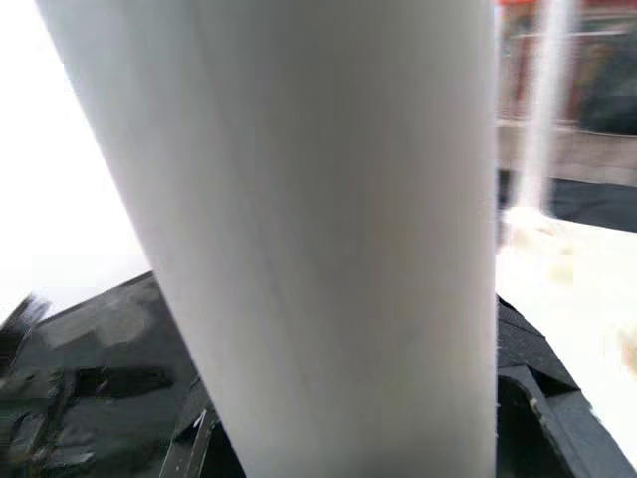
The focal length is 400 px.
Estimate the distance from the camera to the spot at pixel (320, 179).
about 0.046 meters
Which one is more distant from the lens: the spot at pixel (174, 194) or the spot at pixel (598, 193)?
the spot at pixel (598, 193)
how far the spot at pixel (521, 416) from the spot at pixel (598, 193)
about 0.877 meters
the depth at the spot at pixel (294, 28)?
about 0.040 meters
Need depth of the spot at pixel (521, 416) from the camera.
about 0.063 meters
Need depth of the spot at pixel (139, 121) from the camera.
about 0.044 meters
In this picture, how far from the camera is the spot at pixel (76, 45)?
about 0.042 meters
